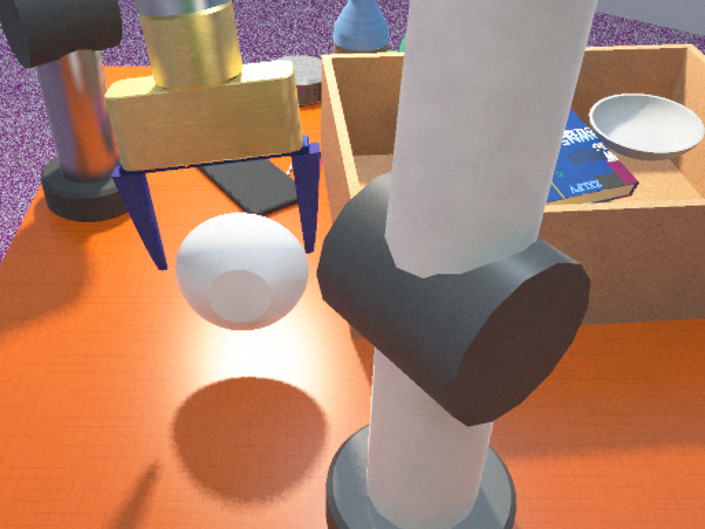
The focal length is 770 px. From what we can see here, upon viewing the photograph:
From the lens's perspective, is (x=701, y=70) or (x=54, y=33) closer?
(x=54, y=33)

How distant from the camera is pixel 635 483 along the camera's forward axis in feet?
1.767

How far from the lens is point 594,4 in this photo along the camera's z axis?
0.950 ft

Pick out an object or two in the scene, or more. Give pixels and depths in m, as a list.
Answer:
- bowl (242, 272): 0.544 m
- phone (254, 185): 0.807 m

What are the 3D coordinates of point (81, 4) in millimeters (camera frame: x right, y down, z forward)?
(-231, -222, 652)

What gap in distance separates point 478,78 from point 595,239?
35.4cm

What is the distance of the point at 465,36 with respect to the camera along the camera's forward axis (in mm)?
279

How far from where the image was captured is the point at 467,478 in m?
0.440

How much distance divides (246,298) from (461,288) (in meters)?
0.254

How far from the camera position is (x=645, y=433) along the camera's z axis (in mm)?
573

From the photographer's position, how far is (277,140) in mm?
493

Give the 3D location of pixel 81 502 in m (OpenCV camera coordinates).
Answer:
(-0.182, 0.160, 0.510)

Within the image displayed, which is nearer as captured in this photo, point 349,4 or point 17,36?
point 17,36

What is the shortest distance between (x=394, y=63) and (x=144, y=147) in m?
0.389

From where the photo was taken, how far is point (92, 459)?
53.7 cm

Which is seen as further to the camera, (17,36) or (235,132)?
(17,36)

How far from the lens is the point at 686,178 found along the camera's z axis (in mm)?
850

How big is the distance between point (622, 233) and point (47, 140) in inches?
80.88
